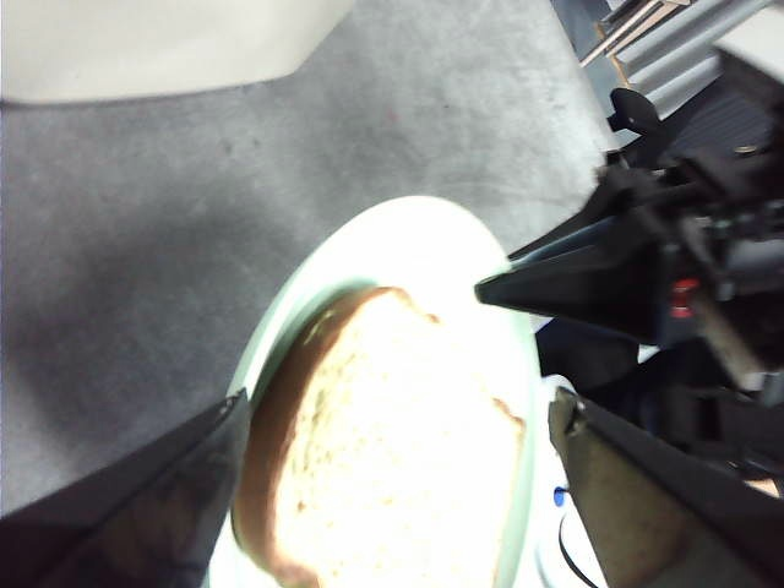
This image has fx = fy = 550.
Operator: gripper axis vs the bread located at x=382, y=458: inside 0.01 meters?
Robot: no
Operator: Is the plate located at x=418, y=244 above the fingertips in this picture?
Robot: yes
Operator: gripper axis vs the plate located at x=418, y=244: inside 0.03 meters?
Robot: yes
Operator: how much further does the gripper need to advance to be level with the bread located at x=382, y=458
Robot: 0.5 inches
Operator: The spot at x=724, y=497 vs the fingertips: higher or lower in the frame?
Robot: lower
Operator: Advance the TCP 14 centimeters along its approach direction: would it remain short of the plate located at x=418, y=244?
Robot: no
